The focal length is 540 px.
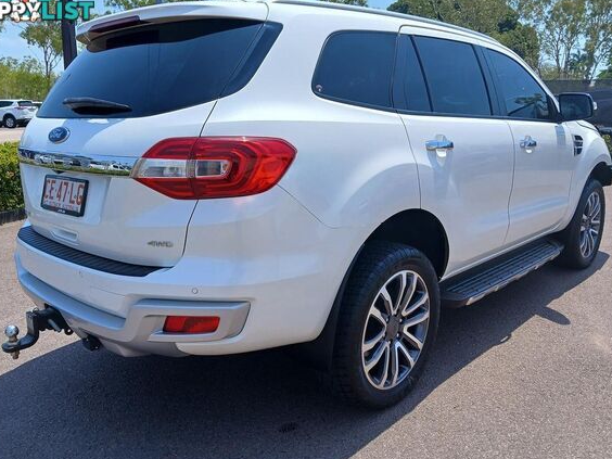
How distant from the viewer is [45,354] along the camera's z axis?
3.42 meters

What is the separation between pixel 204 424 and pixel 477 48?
296 centimetres

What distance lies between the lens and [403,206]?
8.66 ft

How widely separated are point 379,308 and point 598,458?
3.77 ft

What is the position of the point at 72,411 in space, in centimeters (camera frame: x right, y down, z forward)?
(-121, 94, 278)

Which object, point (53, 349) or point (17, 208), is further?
point (17, 208)

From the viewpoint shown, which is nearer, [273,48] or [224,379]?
[273,48]

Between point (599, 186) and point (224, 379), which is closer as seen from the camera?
point (224, 379)

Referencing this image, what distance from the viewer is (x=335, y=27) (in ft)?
8.41

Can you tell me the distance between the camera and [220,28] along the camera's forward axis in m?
2.32

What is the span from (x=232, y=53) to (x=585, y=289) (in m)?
3.81

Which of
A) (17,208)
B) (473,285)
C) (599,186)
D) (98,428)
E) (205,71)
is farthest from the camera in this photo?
(17,208)

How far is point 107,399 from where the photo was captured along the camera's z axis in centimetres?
289

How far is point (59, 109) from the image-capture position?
268cm

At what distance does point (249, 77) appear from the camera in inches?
86.3

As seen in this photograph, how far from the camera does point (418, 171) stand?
273 cm

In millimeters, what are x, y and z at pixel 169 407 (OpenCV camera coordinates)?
(-714, 933, 2819)

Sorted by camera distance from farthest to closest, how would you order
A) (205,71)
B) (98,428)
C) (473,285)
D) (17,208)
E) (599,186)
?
(17,208) → (599,186) → (473,285) → (98,428) → (205,71)

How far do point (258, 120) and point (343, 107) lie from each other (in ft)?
1.66

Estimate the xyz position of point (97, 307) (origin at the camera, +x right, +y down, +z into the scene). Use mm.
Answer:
(-898, 336, 2301)

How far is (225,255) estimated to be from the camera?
205 cm

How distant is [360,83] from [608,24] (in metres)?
43.6

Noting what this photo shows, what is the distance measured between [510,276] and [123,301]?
2550 mm
